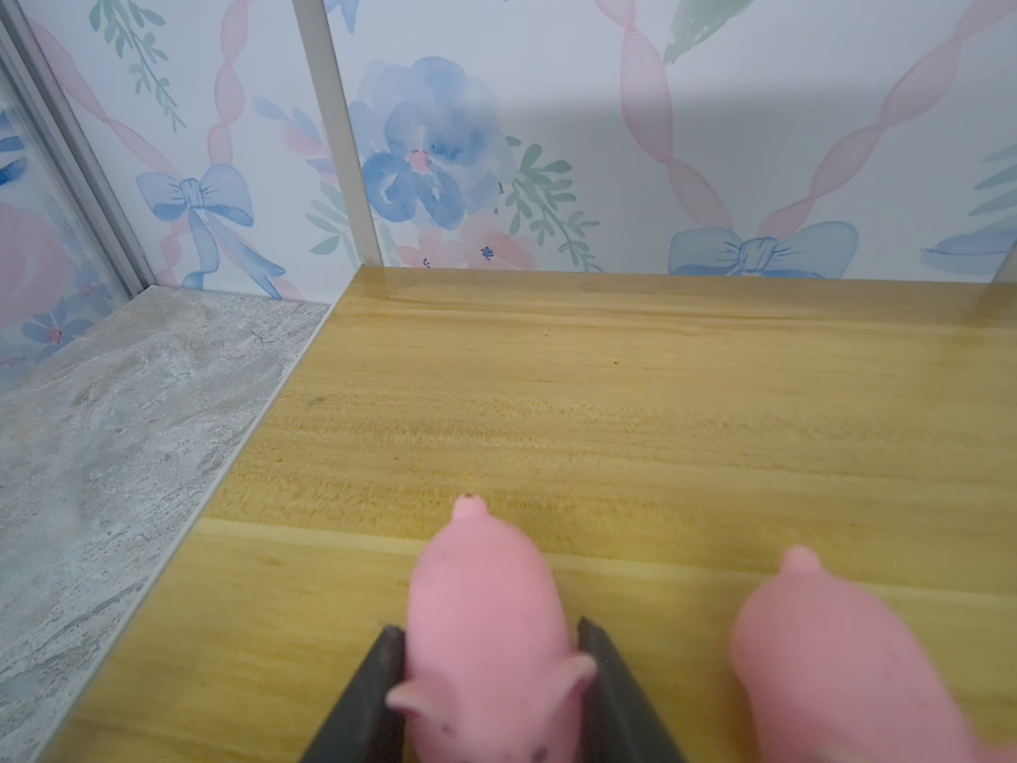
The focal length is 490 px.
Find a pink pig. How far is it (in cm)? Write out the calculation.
Pixel: (487, 696)
Opposite edges: (407, 641), (590, 680)
Size in pixels = sqrt((590 - 407)^2 + (680 - 641)^2) = 187 px
True size: about 3.1 cm
Distance from the camera = focal length * true size / size in pixels = 490 * 3.1 / 187 = 8.1 cm
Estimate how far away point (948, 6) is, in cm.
30.5
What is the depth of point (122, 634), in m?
0.11
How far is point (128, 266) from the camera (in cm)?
58.5
